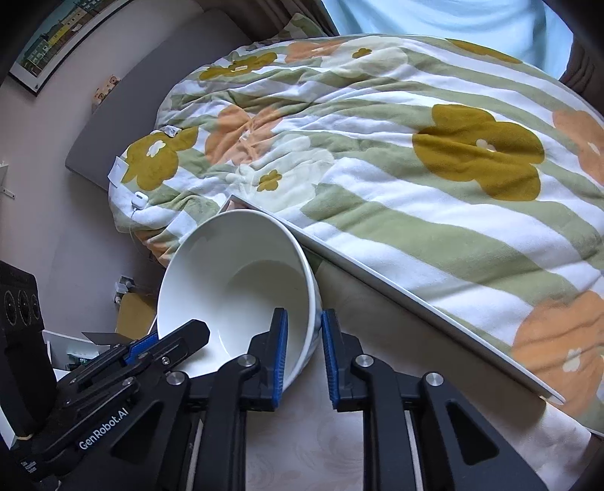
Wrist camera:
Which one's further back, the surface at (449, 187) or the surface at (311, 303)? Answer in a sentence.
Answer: That would be the surface at (449, 187).
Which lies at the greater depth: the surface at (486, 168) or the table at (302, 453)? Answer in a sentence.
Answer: That's the surface at (486, 168).
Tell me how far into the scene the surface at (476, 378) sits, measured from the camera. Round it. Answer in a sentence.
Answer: It's 9 cm away.
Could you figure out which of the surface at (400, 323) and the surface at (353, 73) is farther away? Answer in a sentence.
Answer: The surface at (353, 73) lies farther out.
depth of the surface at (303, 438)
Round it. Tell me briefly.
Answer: 12 cm or so.
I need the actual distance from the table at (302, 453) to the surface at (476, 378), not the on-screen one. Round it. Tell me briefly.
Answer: Best guess: 12 cm.
